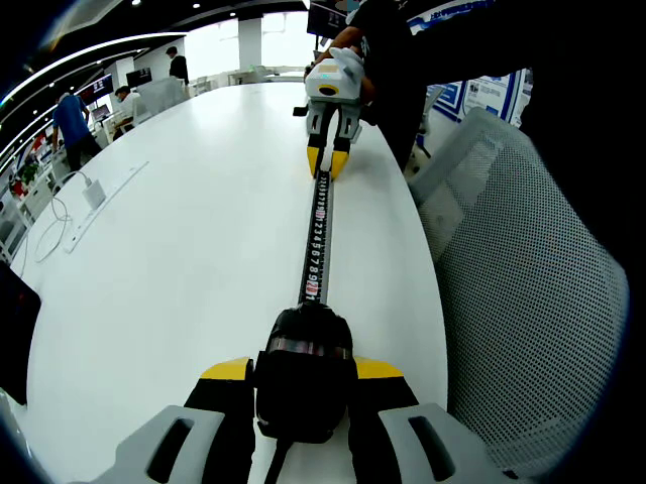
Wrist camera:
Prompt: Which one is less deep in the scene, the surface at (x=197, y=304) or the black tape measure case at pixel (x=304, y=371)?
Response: The black tape measure case at pixel (x=304, y=371), by the look of it.

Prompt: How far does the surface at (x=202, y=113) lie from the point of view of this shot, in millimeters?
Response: Roughly 644 millimeters from the viewpoint.

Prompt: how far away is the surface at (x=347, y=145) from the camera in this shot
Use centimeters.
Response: Approximately 28.4 centimeters.

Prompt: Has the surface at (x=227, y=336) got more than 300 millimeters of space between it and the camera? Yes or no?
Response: No

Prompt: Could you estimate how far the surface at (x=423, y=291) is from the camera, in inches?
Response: It's about 8.2 inches away.

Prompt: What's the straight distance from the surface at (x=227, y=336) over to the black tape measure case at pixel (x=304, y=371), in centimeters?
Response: The distance is about 11.7 centimeters.

